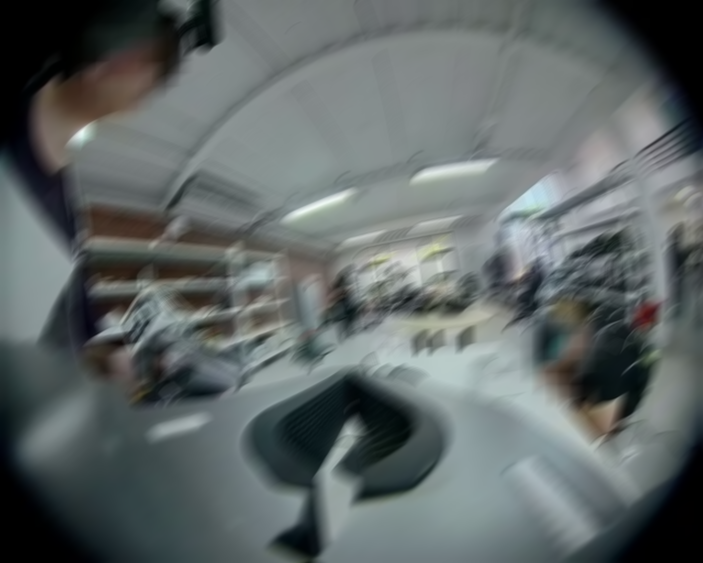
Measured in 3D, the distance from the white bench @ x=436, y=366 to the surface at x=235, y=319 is 3.04 meters.
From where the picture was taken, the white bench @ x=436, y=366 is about 0.55 meters away.
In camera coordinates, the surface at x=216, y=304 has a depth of 2.27 meters.
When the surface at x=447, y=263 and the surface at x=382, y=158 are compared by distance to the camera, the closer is the surface at x=382, y=158.
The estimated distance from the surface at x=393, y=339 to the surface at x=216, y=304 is 3.24 meters.
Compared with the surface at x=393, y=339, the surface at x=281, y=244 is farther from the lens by 0.89 meters.
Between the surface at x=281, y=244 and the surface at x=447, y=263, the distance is 5.00 meters.
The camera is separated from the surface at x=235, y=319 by 2.49 meters.
